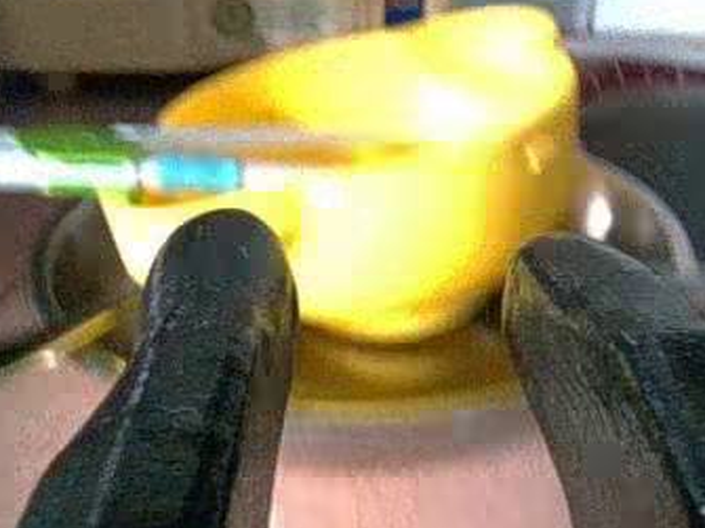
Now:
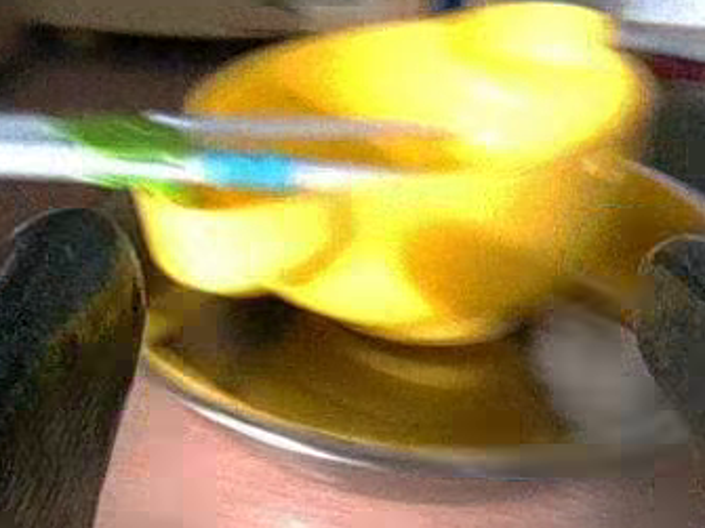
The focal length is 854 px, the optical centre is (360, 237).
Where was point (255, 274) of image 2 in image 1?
hidden
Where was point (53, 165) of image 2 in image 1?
[17, 174]
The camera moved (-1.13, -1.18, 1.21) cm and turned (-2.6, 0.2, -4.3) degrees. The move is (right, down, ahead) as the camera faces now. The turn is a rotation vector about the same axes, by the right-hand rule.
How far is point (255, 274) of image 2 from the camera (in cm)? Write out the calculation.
Match in image 1: hidden, so can't triangulate
Depth by eye ≈ 16.3 cm
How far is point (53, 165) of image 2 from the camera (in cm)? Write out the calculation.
Match in image 1: (17, 174)
Lens distortion: small
With the camera's turn undone = (17, 174) rotated by (2.6, -0.2, 4.3) degrees = (19, 109)
Shift in y = 109 - 165 = -56 px
Pixels from centre = 109 - 237 = -128 px
Depth = (focal length · move down - pixels from centre · move ahead) / shift = (854 · (-1.18) - (-128) · 1.21) / (-56) = (-1007.72 - (-154.88)) / (-56) = -852.84 / (-56) = 15.2 cm
